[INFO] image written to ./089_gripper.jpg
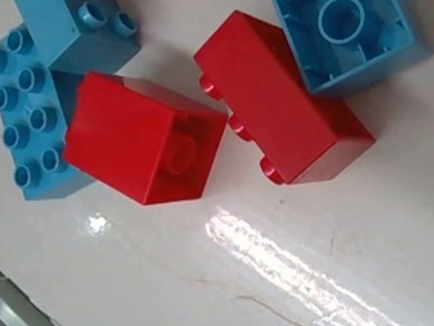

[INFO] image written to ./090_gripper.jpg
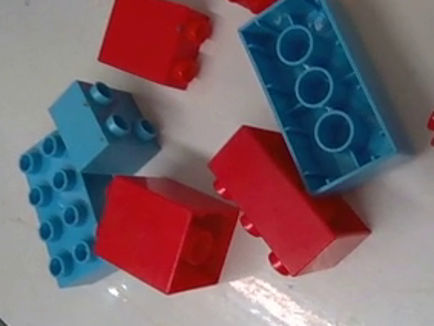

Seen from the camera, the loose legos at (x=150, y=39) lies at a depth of 239 millimeters.
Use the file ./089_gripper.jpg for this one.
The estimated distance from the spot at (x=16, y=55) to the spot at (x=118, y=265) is 90 millimeters.
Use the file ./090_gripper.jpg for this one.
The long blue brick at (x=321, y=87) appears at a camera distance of 199 millimeters.
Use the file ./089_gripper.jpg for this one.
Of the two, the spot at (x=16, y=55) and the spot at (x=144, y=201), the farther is the spot at (x=16, y=55).
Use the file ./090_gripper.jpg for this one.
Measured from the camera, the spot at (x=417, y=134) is 194 millimeters away.
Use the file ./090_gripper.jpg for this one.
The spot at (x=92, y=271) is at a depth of 248 millimeters.
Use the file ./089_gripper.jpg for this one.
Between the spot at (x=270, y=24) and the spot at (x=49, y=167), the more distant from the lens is the spot at (x=49, y=167).
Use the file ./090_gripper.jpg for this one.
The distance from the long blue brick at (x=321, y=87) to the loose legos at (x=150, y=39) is 76 millimeters.
